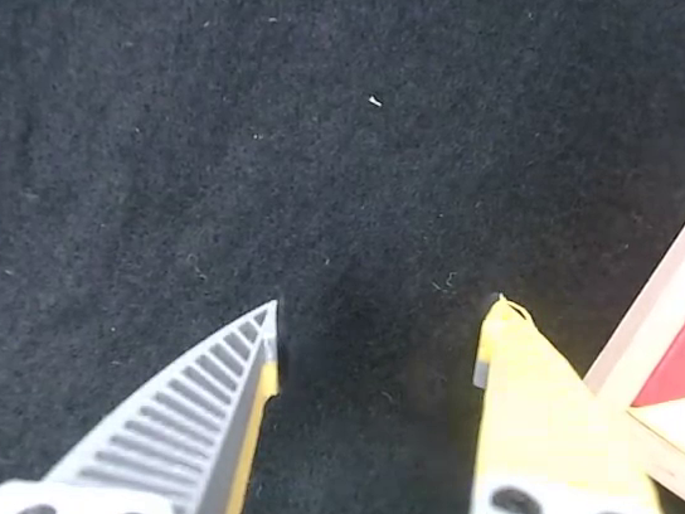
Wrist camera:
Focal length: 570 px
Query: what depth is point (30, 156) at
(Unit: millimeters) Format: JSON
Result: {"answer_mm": 138}
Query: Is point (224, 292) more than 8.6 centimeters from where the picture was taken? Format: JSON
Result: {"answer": true}
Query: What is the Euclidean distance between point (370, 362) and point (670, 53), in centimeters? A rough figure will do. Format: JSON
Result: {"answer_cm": 11}
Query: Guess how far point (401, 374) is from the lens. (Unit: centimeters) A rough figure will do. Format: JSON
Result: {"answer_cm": 15}
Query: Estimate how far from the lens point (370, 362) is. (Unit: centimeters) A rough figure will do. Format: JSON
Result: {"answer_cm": 15}
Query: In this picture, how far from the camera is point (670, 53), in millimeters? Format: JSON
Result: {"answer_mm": 155}
